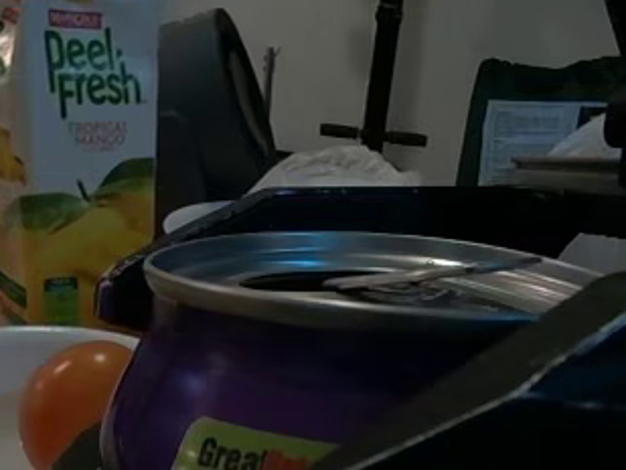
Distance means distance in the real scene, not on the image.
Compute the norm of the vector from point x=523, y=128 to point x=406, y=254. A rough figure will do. ~44 cm
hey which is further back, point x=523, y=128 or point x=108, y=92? point x=523, y=128
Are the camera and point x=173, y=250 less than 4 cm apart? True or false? false
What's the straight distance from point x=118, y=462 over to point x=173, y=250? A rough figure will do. ~3 cm
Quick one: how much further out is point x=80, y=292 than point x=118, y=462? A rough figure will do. ~38 cm
